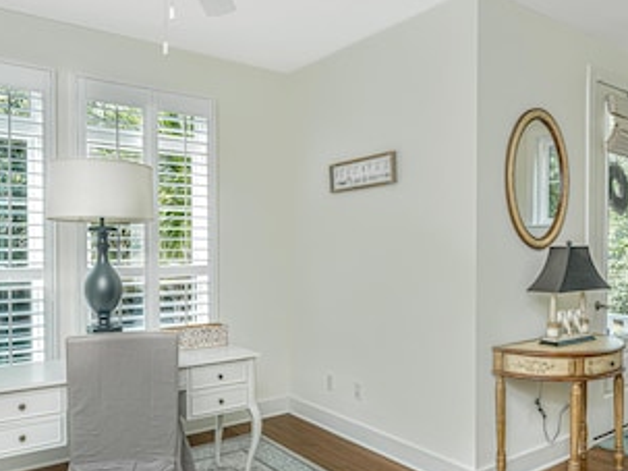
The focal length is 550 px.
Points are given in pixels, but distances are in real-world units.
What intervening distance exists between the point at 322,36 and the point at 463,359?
7.24ft

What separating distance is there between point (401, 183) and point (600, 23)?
1555 mm

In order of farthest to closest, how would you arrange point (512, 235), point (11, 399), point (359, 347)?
1. point (359, 347)
2. point (512, 235)
3. point (11, 399)

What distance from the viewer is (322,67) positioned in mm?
4059

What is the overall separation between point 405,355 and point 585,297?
122 centimetres

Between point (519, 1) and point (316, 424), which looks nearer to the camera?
point (519, 1)

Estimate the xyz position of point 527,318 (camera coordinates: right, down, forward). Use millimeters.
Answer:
(1243, 488, 3183)

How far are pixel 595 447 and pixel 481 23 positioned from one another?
8.83 ft

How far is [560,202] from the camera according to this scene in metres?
3.34

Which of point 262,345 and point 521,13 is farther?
point 262,345

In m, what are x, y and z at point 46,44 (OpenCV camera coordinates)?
(-1.58, -1.12, 3.33)

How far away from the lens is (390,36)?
11.4 ft

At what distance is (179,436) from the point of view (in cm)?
239

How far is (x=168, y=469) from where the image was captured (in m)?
2.32

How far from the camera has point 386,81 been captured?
352 cm

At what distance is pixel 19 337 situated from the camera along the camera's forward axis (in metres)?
3.14

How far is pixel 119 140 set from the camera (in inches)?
139

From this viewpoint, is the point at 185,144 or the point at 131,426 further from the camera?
the point at 185,144

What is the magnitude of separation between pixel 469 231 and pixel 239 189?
180 cm

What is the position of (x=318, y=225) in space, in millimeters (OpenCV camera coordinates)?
(32, -68, 4082)

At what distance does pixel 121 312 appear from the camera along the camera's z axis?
11.4ft

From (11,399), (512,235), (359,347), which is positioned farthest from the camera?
(359,347)

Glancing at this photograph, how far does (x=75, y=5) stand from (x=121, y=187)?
4.09ft
